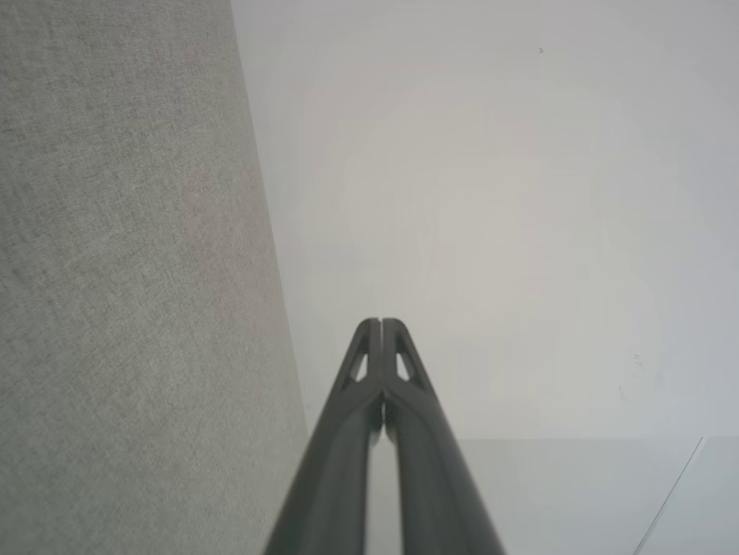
What's the camera depth reading for the spot at 162,397 in inches? 8.7
What is the true 3D distance from the spot at 118,31 to the spot at 223,153 in inches? 4.6
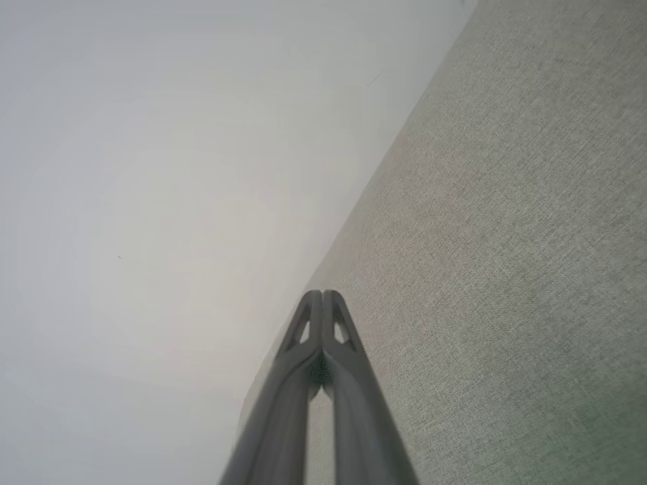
What's the camera depth reading for the spot at 630,89 in inches? 5.6
What is the true 3D distance from the spot at 99,375 to the spot at 207,306 in inches? 14.0
